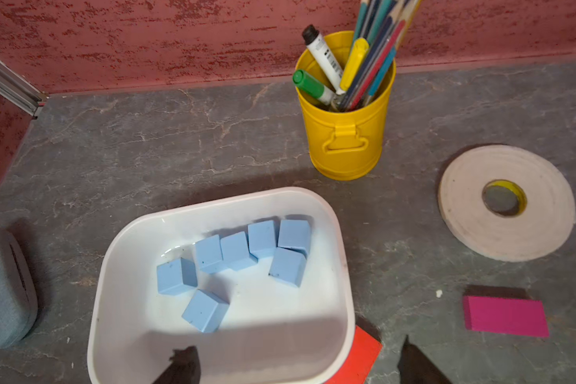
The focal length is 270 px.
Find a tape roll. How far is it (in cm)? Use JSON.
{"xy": [505, 202], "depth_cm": 28.5}
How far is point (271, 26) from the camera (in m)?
0.36
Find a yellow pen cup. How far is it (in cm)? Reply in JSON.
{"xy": [346, 145], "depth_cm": 26.4}
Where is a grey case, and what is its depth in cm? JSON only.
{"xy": [0, 288], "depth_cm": 31.9}
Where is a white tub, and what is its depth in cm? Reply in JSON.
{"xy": [344, 275], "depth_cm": 22.4}
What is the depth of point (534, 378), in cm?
23.0
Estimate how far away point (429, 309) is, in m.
0.26
